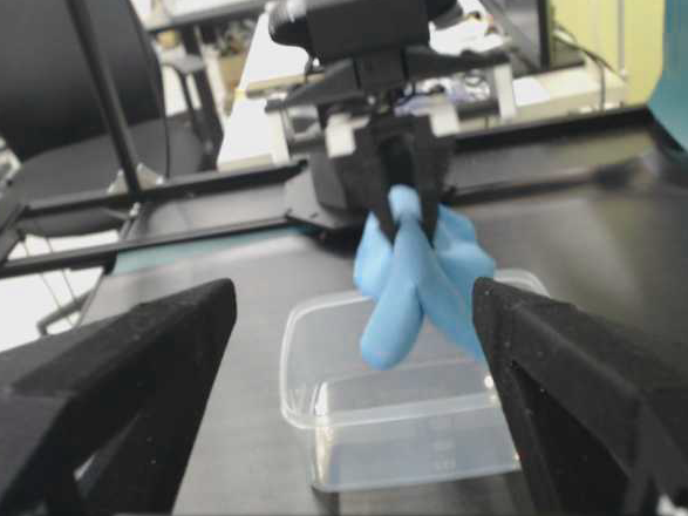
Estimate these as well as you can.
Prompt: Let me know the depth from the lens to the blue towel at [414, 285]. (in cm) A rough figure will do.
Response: 39

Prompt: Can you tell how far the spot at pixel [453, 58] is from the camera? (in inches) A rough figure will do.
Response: 17

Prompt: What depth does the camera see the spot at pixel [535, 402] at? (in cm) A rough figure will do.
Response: 13

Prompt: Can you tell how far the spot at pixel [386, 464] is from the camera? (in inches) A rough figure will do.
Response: 19

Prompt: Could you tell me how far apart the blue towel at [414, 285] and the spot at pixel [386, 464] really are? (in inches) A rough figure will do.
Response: 6

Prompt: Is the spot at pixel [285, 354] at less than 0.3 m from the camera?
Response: No.

